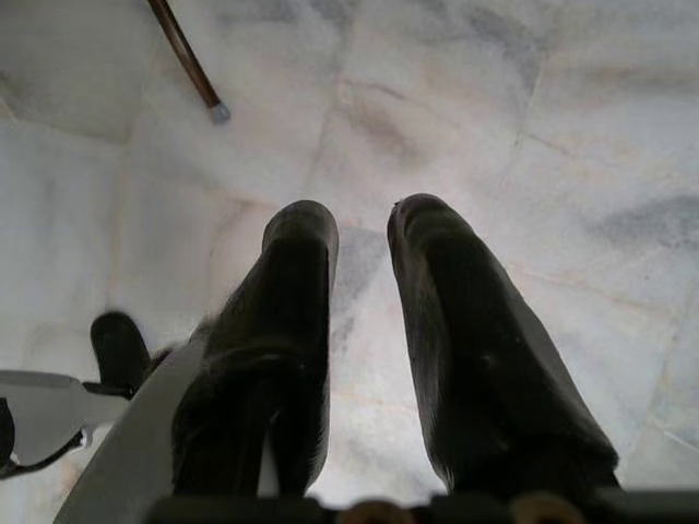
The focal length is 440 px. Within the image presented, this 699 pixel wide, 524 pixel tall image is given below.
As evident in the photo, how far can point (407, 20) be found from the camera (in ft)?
2.152

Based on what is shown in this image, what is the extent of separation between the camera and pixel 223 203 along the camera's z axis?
66.0 centimetres

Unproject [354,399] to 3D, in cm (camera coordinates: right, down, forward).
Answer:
(0.7, 21.8, 68.0)

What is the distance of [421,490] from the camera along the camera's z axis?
2.251 feet

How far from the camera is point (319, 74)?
0.656 meters

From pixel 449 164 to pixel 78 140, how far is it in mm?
559

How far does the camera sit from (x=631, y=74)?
2.190ft

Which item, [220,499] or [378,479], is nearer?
[220,499]

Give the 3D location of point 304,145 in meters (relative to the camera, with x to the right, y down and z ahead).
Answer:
(-0.069, -0.170, 0.660)

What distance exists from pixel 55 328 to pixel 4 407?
0.348 meters

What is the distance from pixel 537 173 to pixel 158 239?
58.6cm

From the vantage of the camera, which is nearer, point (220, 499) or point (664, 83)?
point (220, 499)

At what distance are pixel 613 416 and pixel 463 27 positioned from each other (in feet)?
2.127

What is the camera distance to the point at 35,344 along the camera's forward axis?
665mm

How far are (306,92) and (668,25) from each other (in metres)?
0.561

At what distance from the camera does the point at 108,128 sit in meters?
0.650

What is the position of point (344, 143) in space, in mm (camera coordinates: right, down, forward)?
(-8, -173, 662)

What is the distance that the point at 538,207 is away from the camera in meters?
0.674

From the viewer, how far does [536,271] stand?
2.227 ft

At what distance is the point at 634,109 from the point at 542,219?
22.1cm
